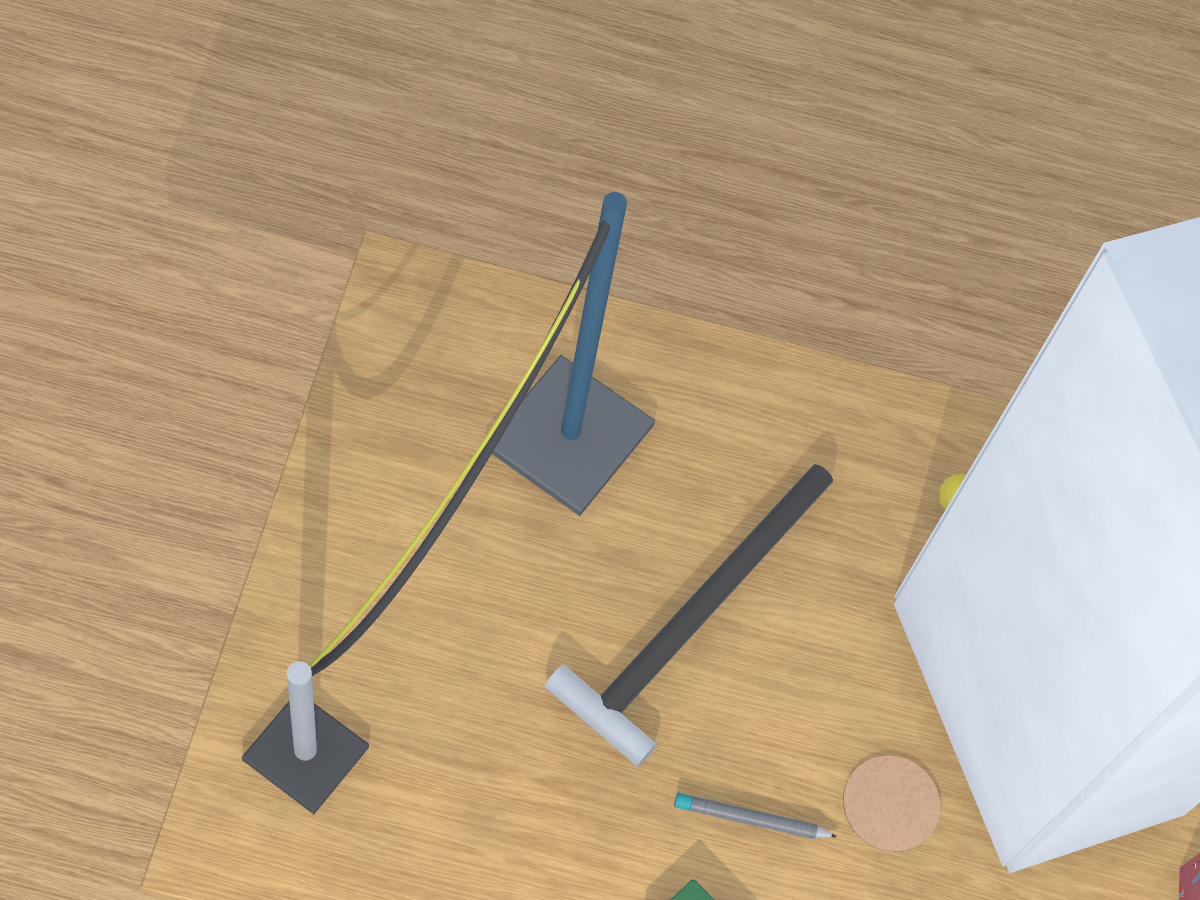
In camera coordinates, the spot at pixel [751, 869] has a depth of 1.98 m.
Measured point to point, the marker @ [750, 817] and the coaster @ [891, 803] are 0.13 m apart.
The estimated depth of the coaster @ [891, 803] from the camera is 2.02 m.
